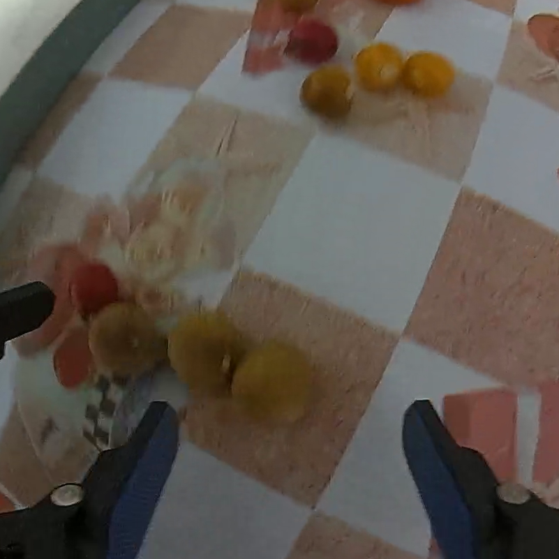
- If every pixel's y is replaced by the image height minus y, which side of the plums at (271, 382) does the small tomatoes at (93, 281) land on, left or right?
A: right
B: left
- B: left
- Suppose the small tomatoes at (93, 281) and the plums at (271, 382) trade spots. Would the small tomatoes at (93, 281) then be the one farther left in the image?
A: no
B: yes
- A: no
